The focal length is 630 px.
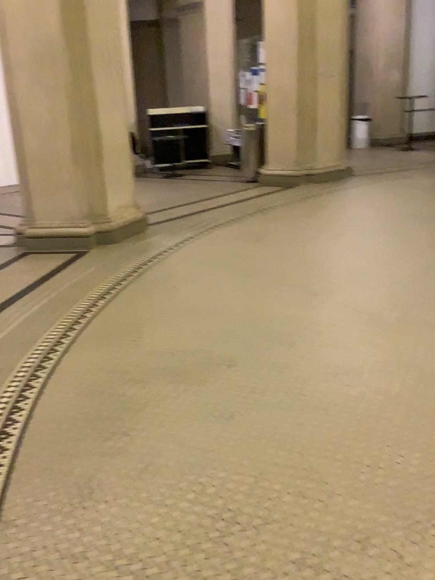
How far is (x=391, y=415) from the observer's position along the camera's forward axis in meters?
2.78

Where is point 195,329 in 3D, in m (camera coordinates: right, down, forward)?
(-0.14, 0.25, 3.93)

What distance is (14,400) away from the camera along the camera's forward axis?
309 cm

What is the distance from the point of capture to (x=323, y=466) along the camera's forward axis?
242cm

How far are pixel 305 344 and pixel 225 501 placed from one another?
1.52 meters

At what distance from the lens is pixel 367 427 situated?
8.82ft

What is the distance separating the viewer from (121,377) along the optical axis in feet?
10.8

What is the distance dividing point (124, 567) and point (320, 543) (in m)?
0.63

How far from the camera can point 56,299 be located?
4639 millimetres

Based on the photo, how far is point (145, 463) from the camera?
98.4 inches

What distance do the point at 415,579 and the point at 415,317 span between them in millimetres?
2330

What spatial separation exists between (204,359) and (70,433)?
960 mm

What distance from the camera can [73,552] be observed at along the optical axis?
2.00m

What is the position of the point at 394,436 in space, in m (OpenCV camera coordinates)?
(0.73, 0.61, 2.61)

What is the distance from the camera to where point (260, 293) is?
4.55 metres

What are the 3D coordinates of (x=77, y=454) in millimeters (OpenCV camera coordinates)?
(-584, 683, 2583)
